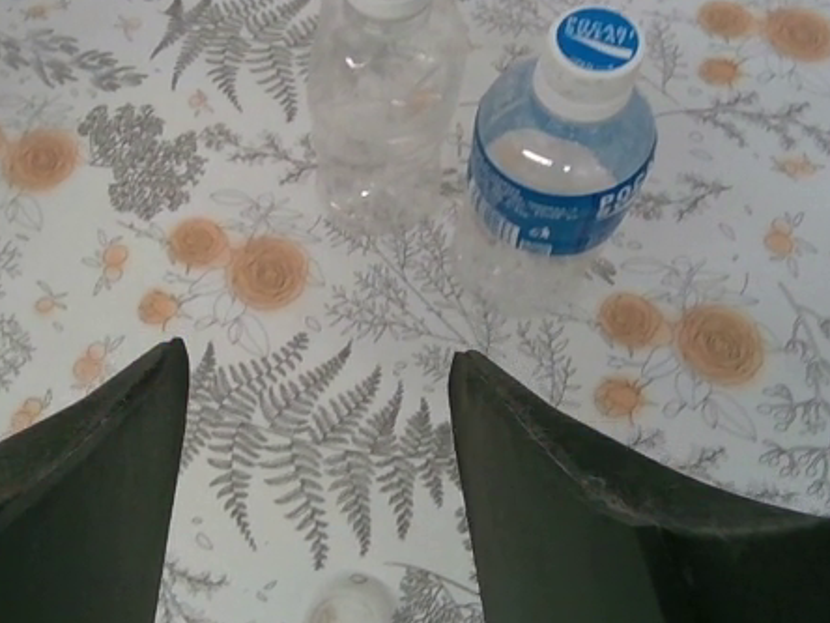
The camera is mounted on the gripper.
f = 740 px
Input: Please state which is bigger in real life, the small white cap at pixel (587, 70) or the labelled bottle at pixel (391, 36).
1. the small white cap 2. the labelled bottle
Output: 2. the labelled bottle
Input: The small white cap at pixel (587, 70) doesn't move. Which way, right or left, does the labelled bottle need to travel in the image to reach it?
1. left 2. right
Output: 2. right
